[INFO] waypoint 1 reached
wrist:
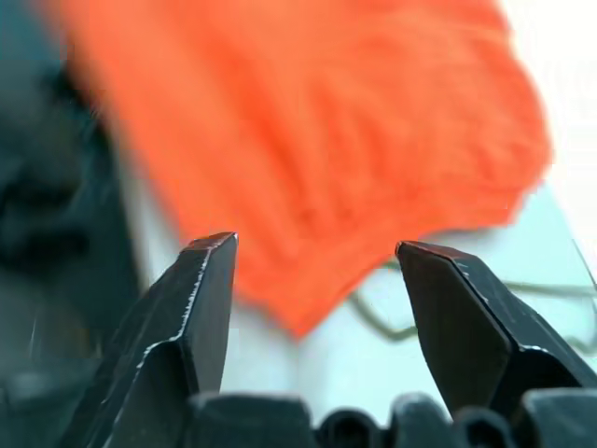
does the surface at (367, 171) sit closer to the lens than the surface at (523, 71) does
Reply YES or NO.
YES

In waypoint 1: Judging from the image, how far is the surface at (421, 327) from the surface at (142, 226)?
126 mm

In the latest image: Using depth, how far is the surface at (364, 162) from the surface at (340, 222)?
42 mm

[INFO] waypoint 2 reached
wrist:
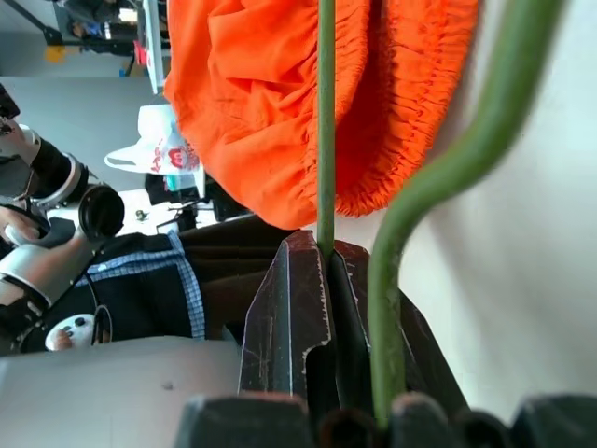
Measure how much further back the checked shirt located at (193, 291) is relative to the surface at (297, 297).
598 mm

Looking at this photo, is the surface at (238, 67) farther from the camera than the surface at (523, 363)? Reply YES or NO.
YES

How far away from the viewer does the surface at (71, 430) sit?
234 mm

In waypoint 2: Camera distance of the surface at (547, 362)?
95 mm

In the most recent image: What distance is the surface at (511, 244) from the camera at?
101 mm

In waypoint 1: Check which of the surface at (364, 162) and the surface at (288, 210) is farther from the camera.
the surface at (364, 162)

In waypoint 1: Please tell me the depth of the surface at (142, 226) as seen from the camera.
164 mm

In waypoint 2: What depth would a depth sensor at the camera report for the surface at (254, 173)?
217 mm

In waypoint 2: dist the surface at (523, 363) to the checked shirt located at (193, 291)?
616 mm

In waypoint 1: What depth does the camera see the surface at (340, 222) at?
190 mm

